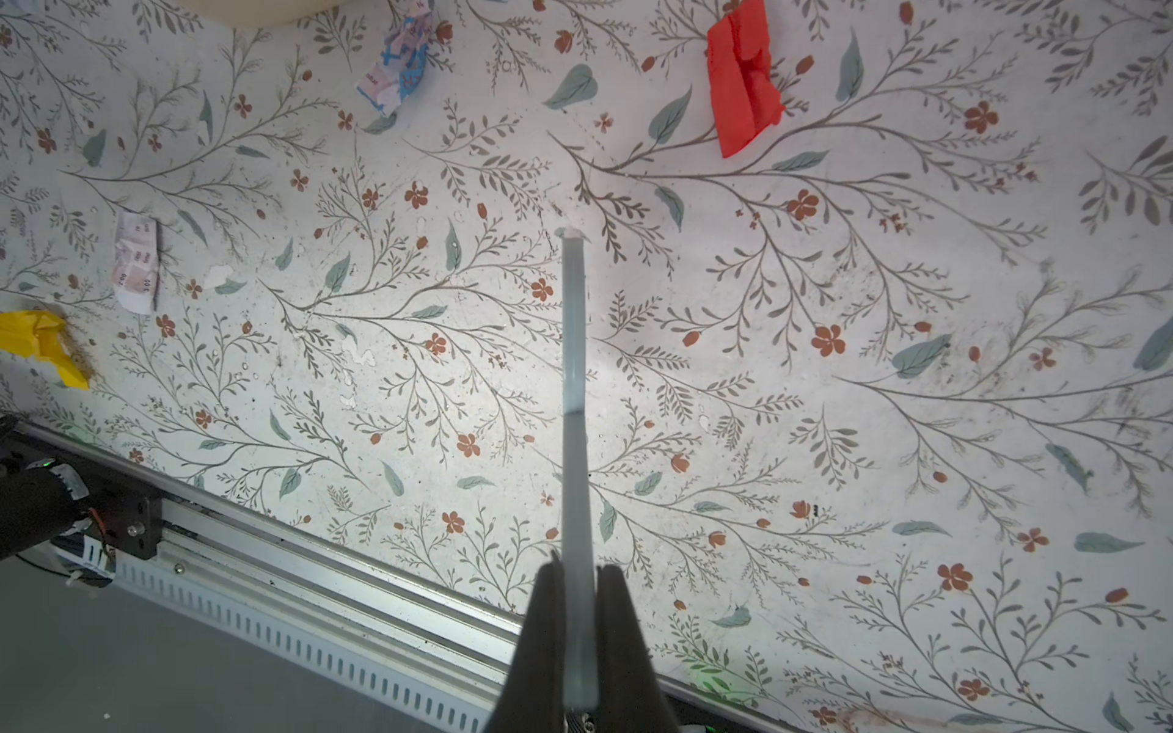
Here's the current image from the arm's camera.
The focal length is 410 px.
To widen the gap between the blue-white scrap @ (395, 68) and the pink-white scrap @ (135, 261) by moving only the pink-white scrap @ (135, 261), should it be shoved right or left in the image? left
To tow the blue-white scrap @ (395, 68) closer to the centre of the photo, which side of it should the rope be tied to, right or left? right
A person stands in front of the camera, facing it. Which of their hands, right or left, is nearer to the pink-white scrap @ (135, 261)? right
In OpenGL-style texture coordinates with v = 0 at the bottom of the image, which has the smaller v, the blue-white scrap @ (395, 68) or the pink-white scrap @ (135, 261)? the pink-white scrap
